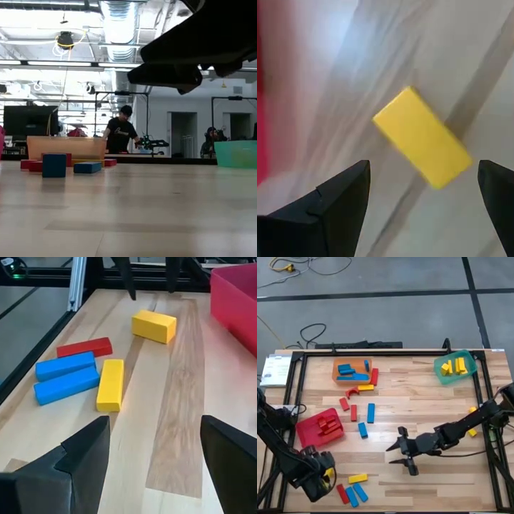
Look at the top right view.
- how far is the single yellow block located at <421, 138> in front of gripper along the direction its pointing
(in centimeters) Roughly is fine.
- The single yellow block located at <421, 138>: 3 cm.
